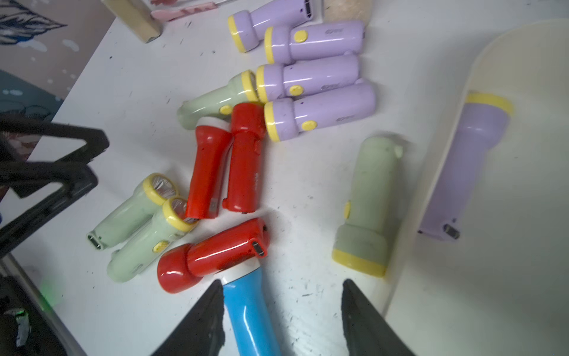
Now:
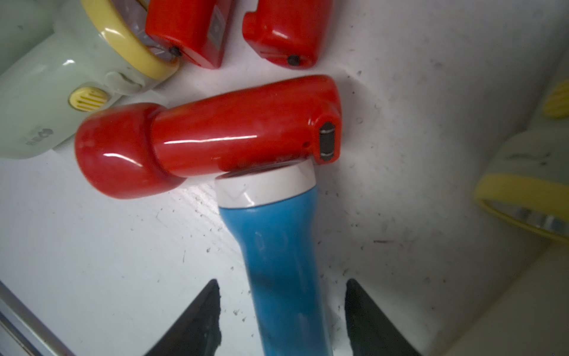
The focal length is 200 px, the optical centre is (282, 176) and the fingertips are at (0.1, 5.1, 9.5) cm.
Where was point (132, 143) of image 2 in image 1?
[179, 264]
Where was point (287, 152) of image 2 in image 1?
[243, 256]
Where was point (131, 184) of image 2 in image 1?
[178, 285]
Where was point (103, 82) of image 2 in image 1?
[168, 239]
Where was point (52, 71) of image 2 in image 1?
[148, 237]
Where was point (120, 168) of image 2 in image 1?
[174, 277]
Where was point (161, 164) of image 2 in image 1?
[191, 272]
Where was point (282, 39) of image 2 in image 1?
[237, 209]
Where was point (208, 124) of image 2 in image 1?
[210, 249]
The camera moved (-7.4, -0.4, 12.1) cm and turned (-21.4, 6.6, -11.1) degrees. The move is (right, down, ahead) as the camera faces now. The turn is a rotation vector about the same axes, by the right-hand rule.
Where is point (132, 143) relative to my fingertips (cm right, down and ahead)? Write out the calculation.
In image 1: (179, 264)
Lens distortion: small, but non-square pixels can throw off triangulation
Depth ≈ 8.9 cm
Right of the camera ≈ -6.7 cm
Down from the camera ≈ -1.3 cm
From the fingertips = (right, down, depth) - fingertips = (-6.7, -1.3, 8.9) - (0.1, 5.1, 9.5) = (-6.8, -6.4, -0.6) cm
If I closed now, would that point be between the fingertips? no
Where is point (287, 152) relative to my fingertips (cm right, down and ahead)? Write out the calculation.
In image 1: (243, 256)
Lens distortion: small
Corrected for the turn = (243, 256) rotated by (21.4, -6.6, 11.1) degrees = (215, 168)
Shift in x = 215 - 287 = -72 px
Pixels from centre = 215 - 282 = -67 px
Depth = (focal length × move right - pixels from centre × move ahead) / shift = (200 × (-7.4) - (-67) × 12.1) / (-72) = (-1480 - (-810.7)) / (-72) = -669.3 / (-72) = 9.3 cm
Right of the camera = (x - centre x) × depth / focal length = (287 - 282) × 9.3 / 200 = 0.2 cm
Down from the camera = (y - centre y) × depth / focal length = (152 - 176) × 9.3 / 200 = -1.1 cm
From the fingertips = (right, down, depth) - fingertips = (0.2, -1.1, 9.3) - (0.1, 5.1, 9.5) = (0.1, -6.2, -0.2) cm
If I closed now, would that point be between the fingertips? no
